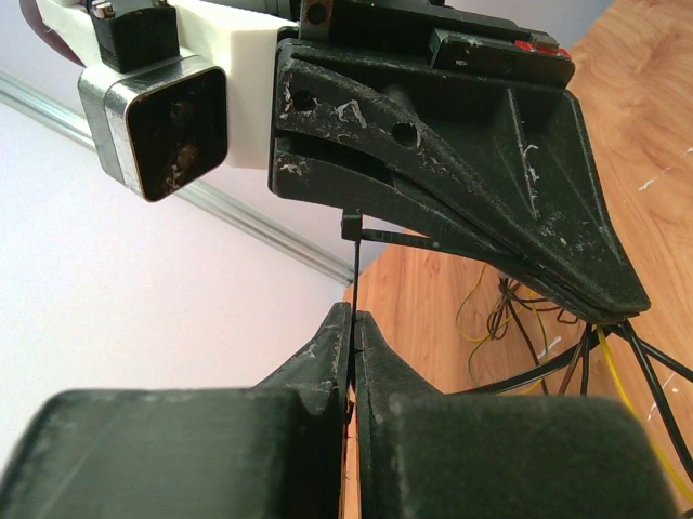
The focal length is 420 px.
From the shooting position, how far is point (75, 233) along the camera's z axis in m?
0.65

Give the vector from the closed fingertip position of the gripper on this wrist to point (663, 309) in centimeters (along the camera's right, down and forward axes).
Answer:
(19.0, 1.0, 10.5)

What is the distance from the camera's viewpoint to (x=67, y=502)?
0.094 feet

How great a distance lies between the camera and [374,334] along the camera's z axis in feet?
0.37

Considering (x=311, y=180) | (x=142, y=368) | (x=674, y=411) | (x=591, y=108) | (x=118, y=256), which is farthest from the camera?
(x=118, y=256)

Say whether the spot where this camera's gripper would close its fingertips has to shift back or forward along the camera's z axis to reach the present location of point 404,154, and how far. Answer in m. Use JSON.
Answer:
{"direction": "back", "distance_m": 0.022}

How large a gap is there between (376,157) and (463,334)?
1.076 ft

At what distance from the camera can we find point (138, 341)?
59.8 cm

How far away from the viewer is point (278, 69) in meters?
0.12

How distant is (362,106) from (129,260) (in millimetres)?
654

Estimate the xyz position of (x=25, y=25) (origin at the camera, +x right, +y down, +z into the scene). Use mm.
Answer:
(-519, -377, 663)

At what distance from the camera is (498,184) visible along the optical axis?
0.13m

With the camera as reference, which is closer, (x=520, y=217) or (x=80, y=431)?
(x=80, y=431)

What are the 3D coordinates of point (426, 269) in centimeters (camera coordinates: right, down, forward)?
(9.8, 0.9, 57.1)

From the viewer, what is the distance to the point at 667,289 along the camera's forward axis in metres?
0.26

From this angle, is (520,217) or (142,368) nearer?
(520,217)

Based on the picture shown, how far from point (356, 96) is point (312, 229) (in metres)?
0.73

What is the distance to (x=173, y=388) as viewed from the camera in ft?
1.91

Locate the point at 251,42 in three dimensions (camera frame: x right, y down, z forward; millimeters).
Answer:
(-32, -69, 131)

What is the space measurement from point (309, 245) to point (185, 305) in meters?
0.29

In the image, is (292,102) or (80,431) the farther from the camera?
(292,102)

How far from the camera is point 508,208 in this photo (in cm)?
12.2

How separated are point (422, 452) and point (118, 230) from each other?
30.30 inches

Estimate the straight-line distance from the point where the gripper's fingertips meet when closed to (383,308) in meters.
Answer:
0.49

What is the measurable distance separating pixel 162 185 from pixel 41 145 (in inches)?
29.98

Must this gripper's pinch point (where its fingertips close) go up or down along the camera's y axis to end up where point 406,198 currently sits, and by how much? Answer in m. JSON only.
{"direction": "up", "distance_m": 0.040}

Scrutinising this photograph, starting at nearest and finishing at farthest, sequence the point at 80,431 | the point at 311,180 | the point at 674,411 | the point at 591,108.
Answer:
1. the point at 80,431
2. the point at 311,180
3. the point at 674,411
4. the point at 591,108
